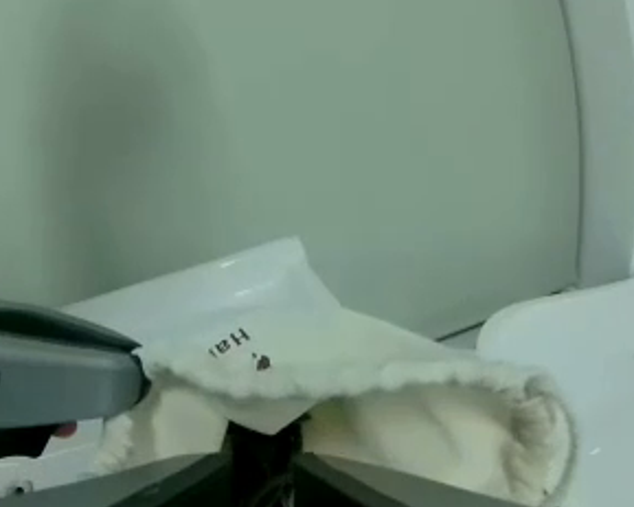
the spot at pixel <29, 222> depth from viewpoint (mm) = 507
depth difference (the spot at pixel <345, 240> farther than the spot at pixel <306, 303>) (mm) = 272
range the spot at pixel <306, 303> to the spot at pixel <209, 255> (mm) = 292
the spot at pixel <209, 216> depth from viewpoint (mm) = 597
